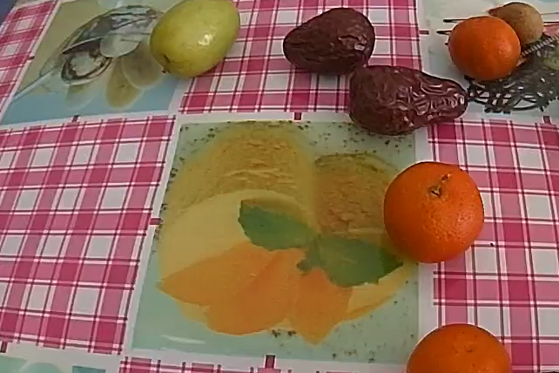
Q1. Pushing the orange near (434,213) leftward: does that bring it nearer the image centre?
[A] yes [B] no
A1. A

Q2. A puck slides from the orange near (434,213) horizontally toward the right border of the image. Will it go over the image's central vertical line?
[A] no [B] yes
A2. A

